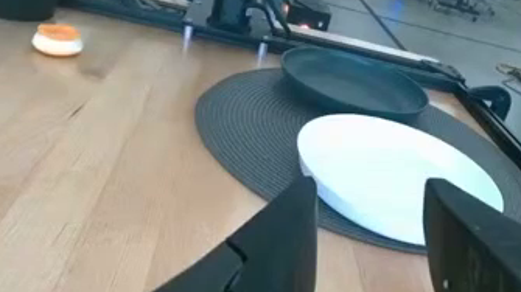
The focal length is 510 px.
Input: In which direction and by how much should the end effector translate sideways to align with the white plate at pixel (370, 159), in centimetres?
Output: right by 3.8 centimetres
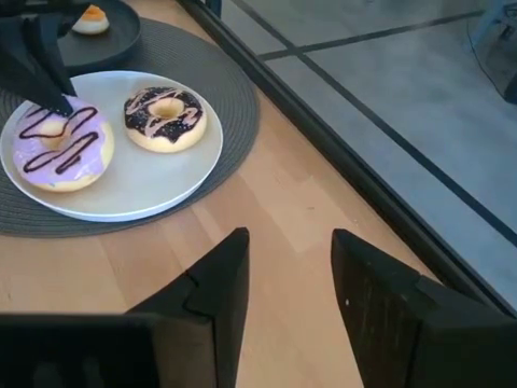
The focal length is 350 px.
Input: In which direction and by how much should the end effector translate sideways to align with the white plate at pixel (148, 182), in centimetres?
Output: left by 10.9 centimetres
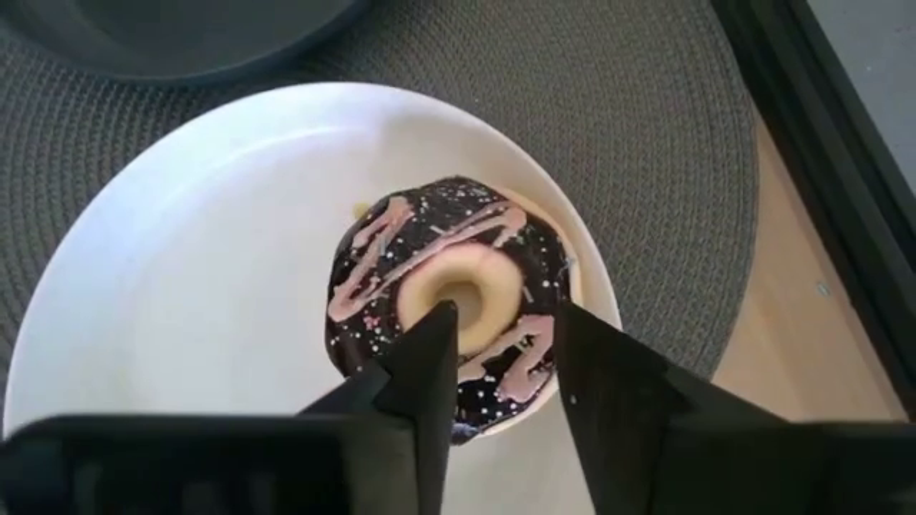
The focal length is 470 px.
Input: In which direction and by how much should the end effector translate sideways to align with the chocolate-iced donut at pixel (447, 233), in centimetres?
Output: left by 1.5 centimetres
